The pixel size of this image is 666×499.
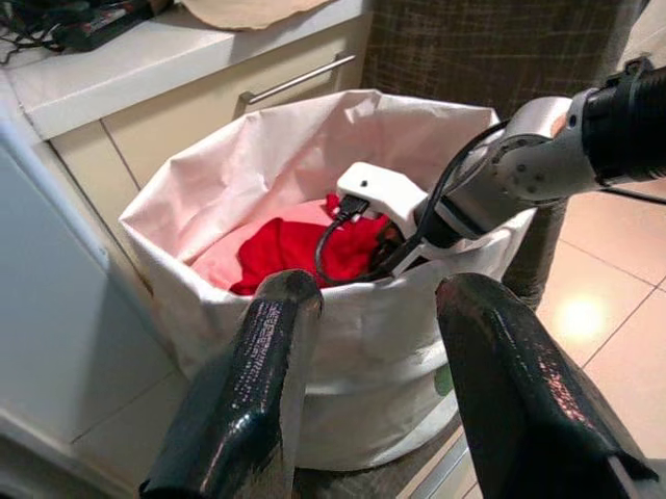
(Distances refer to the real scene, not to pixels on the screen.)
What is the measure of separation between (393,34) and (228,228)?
0.355 metres

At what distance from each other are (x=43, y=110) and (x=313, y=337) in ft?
1.636

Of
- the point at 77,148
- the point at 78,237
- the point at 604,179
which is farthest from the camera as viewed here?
the point at 77,148

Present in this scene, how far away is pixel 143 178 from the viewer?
0.559 metres

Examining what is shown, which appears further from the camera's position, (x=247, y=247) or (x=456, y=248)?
(x=247, y=247)

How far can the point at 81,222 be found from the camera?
1.094 feet

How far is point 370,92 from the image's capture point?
1.756 feet

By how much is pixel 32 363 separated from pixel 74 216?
0.452ft

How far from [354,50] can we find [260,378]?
0.699 m

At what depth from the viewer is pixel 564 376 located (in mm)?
62

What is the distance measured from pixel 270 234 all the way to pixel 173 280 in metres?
0.206

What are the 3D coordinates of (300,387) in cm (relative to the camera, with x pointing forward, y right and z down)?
(7.8, -0.7, 2.6)

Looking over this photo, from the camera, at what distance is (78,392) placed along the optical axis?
406mm

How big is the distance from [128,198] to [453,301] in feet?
1.833

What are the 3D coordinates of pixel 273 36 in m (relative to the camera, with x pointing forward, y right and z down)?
(0.578, -0.087, -0.290)

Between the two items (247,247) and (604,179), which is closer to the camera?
(604,179)

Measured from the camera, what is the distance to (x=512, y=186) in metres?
0.276

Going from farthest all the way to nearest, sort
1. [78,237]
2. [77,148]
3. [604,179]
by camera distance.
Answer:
[77,148]
[78,237]
[604,179]

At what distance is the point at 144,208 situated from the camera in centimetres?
40.8

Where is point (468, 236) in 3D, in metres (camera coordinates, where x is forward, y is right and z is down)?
(0.320, 0.100, -0.009)

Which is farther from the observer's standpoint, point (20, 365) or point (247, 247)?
point (247, 247)

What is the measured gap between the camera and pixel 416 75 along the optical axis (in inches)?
23.28

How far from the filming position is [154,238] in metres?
0.434
